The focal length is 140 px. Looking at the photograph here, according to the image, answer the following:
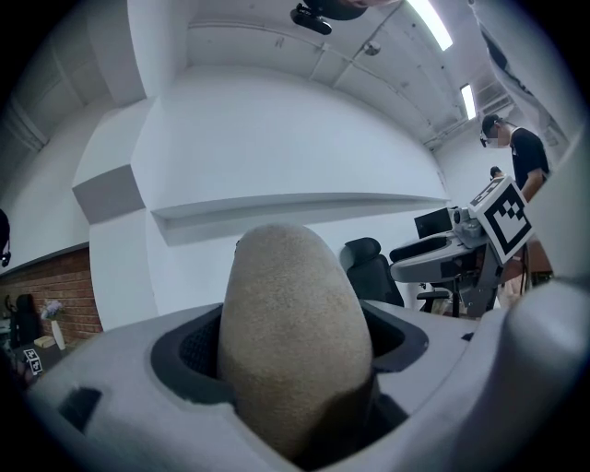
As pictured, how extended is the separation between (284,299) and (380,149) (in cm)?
176.0

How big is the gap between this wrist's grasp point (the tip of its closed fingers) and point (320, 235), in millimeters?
821

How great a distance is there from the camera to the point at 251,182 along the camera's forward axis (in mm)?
636

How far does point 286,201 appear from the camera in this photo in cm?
80.8

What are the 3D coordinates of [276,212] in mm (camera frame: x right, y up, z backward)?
(-116, 134, -830)

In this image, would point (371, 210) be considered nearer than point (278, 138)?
No

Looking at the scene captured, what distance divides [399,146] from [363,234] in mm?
1690

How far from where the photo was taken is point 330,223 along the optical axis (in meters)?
0.963

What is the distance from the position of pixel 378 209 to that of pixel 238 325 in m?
1.438

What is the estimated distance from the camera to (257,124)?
2.366 feet

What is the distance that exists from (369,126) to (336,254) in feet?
5.188

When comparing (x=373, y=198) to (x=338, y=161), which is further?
(x=373, y=198)

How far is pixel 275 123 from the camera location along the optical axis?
0.772m

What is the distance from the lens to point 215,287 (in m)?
0.633

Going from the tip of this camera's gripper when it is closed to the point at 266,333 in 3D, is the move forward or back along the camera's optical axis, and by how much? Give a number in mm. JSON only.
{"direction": "back", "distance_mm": 46}

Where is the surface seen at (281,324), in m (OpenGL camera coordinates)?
(-0.007, -0.048, -0.066)

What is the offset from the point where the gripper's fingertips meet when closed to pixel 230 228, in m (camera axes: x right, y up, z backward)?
(-0.362, 0.088, -0.605)

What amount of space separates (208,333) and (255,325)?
33 mm

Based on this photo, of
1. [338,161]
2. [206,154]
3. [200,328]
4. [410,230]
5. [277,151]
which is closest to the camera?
[200,328]

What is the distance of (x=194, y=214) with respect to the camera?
2.091ft

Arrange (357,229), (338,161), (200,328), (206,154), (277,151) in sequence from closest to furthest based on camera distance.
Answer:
(200,328)
(206,154)
(277,151)
(338,161)
(357,229)

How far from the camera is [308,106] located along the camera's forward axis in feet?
3.146

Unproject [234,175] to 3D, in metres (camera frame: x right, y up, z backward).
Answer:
(-0.292, 0.285, -0.611)

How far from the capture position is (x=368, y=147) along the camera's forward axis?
44.80 inches

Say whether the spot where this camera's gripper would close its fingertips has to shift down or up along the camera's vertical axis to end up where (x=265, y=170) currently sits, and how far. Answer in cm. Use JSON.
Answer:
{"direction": "up", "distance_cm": 39.0}

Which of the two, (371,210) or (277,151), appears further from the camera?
(371,210)

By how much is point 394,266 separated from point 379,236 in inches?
46.59
